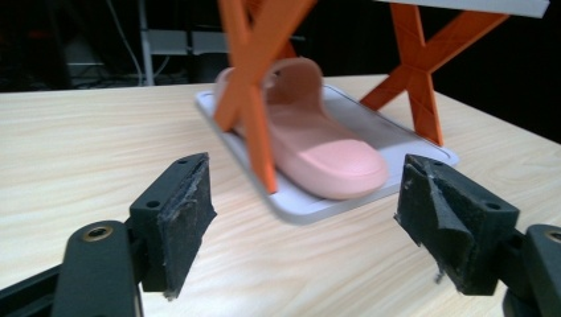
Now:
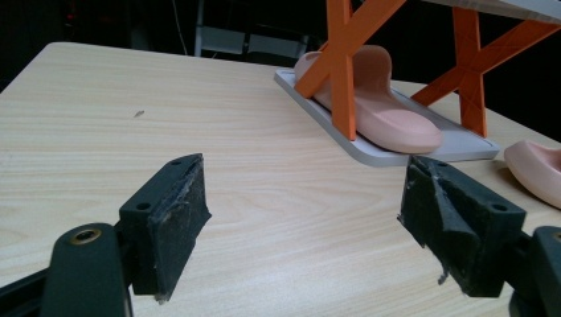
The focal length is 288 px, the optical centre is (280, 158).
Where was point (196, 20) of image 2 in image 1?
[139, 24]
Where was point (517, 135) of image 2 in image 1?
[479, 127]
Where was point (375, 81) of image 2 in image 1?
[306, 98]
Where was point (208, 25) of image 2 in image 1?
[153, 28]
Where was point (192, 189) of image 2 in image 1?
on the gripper
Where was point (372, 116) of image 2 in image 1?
[297, 158]
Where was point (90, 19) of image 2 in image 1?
[14, 36]
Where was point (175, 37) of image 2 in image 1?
[120, 45]
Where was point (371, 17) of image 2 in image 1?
[269, 37]
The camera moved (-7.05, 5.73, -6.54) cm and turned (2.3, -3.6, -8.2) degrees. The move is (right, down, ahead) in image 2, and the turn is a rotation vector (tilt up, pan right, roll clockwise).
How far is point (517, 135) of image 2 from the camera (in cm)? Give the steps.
In image 1: (479, 127)
Lens distortion: small
Without the rotation = (479, 127) rotated by (-2.3, 3.6, 8.2) degrees = (508, 169)
Parallax in y = 169 − 135 = 34 px
Pixels from centre = 169 − 158 = 11 px
Depth = (focal length × move down − pixels from centre × move ahead) / parallax = (288 × 5.73 − 11 × (-6.54)) / 34 = (1650.24 − (-71.94)) / 34 = 1722.18 / 34 = 50.7 cm
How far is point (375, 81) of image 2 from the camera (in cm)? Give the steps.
In image 1: (306, 98)
Lens distortion: small
Without the rotation = (306, 98) rotated by (-2.3, 3.6, 8.2) degrees = (332, 115)
Parallax in x = 332 − 375 = -43 px
Pixels from centre = 332 − 280 = 52 px
Depth = (focal length × move right − pixels from centre × move ahead) / parallax = (288 × (-7.05) − 52 × (-6.54)) / (-43) = (-2030.4 − (-340.08)) / (-43) = -1690.32 / (-43) = 39.3 cm
